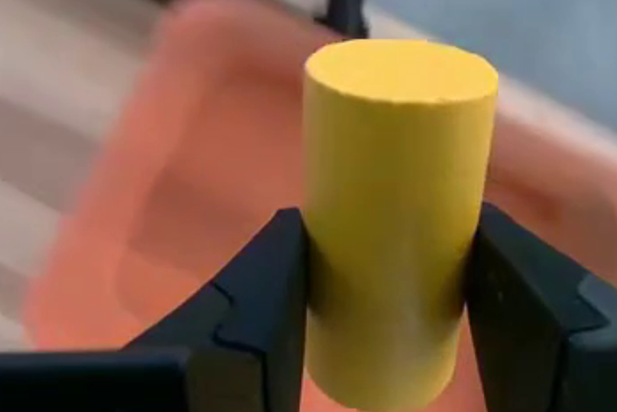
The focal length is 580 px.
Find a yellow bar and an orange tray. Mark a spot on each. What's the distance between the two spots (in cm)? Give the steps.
Yellow bar: pixel (398, 98), depth: about 7.9 cm
Orange tray: pixel (197, 173), depth: about 24.8 cm
Offset in the image plane: about 6.8 cm
Depth offset = 24.8 - 7.9 = 16.9 cm
Total distance = sqrt(offset in the image plane^2 + depth offset^2) = sqrt(6.8^2 + 16.9^2) = 18.2 cm
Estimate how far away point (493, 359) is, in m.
0.075
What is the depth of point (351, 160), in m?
0.083
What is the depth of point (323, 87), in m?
0.083
